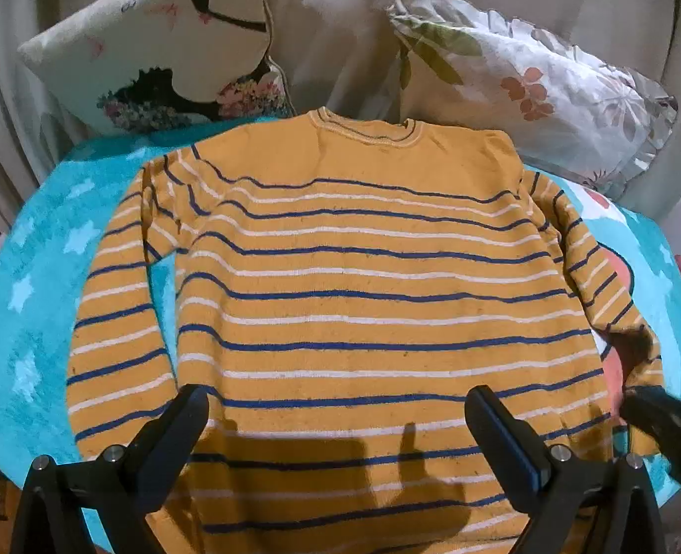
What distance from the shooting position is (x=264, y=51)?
0.29m

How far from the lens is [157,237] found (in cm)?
25.5

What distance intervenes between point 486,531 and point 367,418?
0.12 meters

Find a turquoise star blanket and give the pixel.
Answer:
(19, 282)

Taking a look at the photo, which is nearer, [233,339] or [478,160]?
[233,339]

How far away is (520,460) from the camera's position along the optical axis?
6.1cm

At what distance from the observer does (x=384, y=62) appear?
0.34 m

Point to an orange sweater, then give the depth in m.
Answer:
[351, 282], 0.238 m

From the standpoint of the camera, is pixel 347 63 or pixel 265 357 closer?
pixel 265 357

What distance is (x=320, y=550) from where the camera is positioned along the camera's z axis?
0.396ft

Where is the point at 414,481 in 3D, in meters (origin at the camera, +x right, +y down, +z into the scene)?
(0.047, 0.126, 0.155)

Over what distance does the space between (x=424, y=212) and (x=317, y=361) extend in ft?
0.58

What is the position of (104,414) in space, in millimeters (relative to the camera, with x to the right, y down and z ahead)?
(-163, 91, 148)

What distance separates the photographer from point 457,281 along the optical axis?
246 millimetres

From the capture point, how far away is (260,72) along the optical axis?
31.7 cm

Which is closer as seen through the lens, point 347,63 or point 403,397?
point 403,397

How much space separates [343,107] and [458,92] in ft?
0.58

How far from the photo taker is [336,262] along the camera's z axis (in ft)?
0.81

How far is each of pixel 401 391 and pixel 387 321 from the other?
0.05 meters
